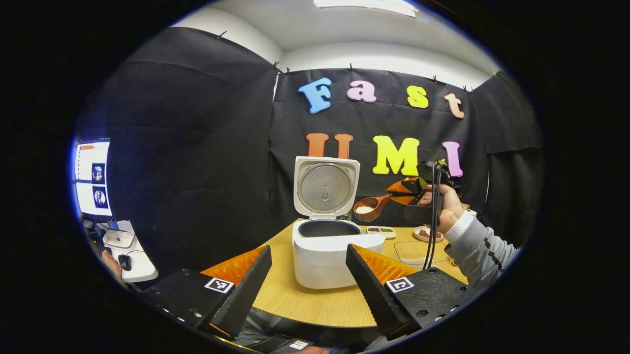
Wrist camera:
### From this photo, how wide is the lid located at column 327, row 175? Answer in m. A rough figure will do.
About 0.22m.

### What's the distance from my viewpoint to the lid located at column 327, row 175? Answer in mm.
About 524mm.

